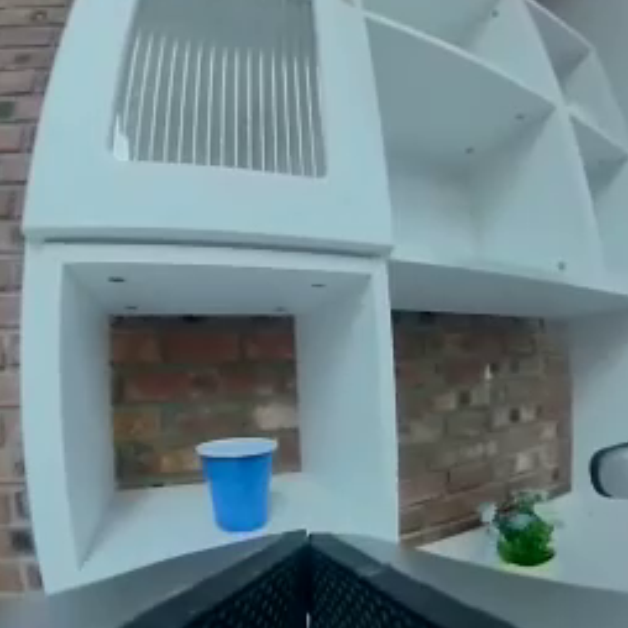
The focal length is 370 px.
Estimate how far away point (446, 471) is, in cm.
75.6
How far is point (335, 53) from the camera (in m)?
0.319
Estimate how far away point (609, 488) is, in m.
0.152
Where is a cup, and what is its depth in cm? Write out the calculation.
Position in the image: (238, 478)
Edge pixels: (206, 485), (270, 485)
Size in pixels = 270 − 206 = 64 px
True size ≈ 5.8 cm
Depth = focal length × true size ÷ size in pixels = 370 × 5.8 ÷ 64 = 33.5 cm
